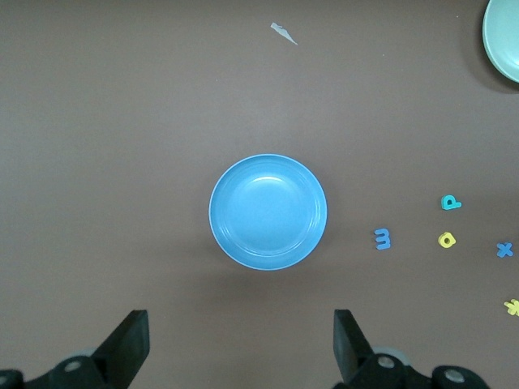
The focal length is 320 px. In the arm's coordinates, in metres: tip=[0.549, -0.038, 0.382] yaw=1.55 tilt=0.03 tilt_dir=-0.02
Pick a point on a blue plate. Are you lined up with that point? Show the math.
Blue plate: pixel (268, 211)
Spot straight below the gripper: (256, 207)
Error right in the picture ≈ 0.021 m
Error up in the picture ≈ -0.009 m
Picture right, in the arm's axes = (cos(yaw), sin(yaw)) = (cos(1.55), sin(1.55)) = (0.021, 1.000)
Picture up, in the arm's axes = (-sin(yaw), cos(yaw)) = (-1.000, 0.021)
Move = error right × picture right + error up × picture up = 0.021 × (0.021, 1.000) + (-0.009) × (-1.000, 0.021) = (0.009, 0.021) m
Target = tip + move = (0.549, -0.038) + (0.009, 0.021) = (0.558, -0.017) m
Length of the move = √(0.009² + 0.021²) = 0.023 m
Lined up (within 0.02 m)? 0.023 ≥ 0.02, so no
